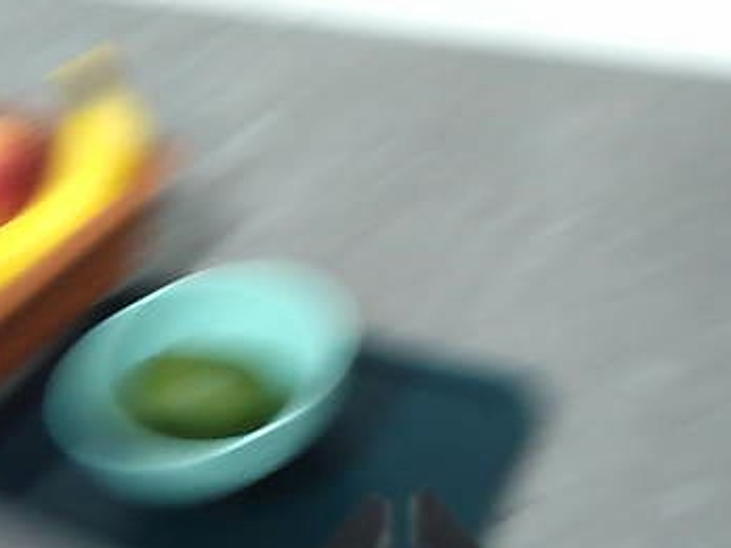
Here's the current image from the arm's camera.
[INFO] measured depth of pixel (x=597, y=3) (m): 0.732
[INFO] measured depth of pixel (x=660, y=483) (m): 0.422
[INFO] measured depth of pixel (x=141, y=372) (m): 0.450
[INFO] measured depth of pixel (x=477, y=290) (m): 0.540
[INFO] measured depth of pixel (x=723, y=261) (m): 0.538
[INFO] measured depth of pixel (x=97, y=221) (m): 0.518
